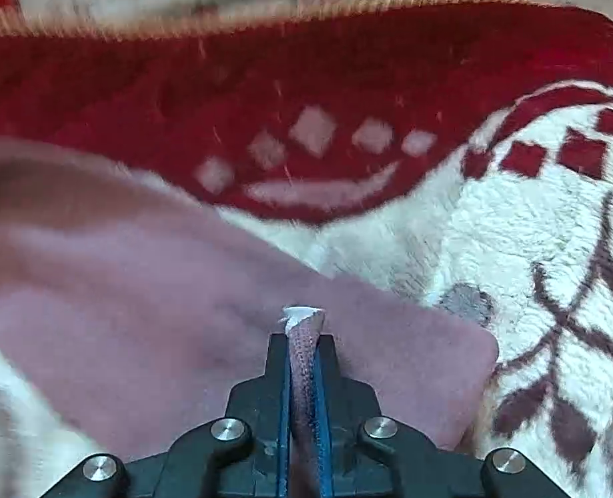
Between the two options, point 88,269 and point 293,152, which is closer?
point 88,269

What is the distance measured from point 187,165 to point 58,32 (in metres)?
0.12

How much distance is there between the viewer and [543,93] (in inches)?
7.80

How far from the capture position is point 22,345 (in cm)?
12.6

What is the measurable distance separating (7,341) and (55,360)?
23mm

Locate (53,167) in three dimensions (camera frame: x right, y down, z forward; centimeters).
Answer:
(-11.5, -3.7, 15.9)

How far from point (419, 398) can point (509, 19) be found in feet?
0.82

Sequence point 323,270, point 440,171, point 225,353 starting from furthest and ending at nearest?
point 440,171 > point 323,270 > point 225,353

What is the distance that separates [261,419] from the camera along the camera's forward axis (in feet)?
0.28

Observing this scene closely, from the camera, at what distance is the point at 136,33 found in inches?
8.29

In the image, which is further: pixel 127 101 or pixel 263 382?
pixel 127 101

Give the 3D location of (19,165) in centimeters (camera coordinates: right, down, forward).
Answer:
(-12.9, -3.7, 15.0)

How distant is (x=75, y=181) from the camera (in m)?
0.16

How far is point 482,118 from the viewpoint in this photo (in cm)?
20.8

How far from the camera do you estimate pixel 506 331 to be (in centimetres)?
14.9

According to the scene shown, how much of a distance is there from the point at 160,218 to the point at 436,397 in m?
0.13

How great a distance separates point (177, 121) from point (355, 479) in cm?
19.9

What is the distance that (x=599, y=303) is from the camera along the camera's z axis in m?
0.13

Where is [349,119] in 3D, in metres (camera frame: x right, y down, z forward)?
(0.024, -0.072, 0.220)

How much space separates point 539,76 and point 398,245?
0.14 metres

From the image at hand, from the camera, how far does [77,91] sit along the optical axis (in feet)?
0.64

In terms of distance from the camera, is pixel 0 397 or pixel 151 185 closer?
pixel 0 397

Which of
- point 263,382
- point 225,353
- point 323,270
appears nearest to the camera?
point 263,382
